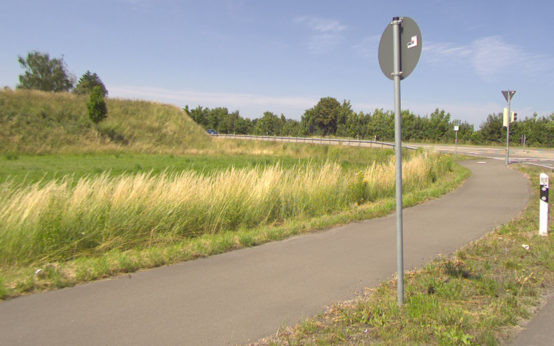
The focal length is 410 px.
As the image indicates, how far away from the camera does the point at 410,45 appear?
3826 millimetres

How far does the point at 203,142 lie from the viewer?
60.1m

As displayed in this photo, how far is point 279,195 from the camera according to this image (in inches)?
400

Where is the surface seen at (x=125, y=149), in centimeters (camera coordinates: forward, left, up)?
(4614, 1693, 260)

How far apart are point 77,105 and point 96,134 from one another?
589cm

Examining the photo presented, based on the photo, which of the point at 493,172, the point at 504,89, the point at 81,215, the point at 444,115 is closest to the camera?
the point at 81,215

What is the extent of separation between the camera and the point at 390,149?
130ft

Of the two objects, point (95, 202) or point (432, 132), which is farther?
point (432, 132)

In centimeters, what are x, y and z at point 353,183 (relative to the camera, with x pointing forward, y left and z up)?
(1186, -221, -30)

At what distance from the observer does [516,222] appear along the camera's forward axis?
8.45m

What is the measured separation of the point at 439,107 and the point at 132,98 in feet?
164

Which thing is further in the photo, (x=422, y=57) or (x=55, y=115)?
(x=55, y=115)

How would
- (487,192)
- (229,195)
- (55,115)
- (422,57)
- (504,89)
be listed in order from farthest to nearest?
(55,115)
(504,89)
(487,192)
(229,195)
(422,57)

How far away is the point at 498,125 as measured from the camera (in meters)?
57.3

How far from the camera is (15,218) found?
244 inches

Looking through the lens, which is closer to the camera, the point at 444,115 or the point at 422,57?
the point at 422,57

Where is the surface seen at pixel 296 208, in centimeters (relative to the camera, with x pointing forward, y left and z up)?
(991, -48, -82)

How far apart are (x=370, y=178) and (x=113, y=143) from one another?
39180mm

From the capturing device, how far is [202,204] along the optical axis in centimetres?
794

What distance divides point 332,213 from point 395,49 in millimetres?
7136

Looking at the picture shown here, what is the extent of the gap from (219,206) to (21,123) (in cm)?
3967

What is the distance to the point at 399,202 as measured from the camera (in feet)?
36.0

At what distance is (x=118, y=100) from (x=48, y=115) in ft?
40.4
